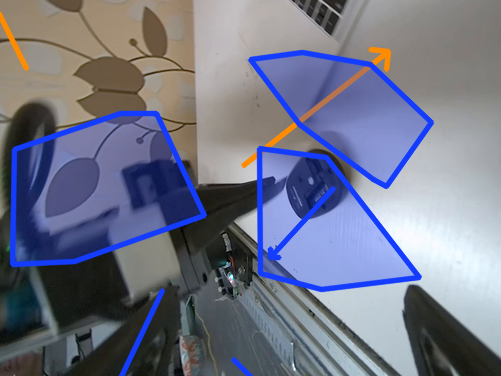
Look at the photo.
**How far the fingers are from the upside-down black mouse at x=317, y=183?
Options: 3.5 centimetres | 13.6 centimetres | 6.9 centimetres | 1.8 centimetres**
13.6 centimetres

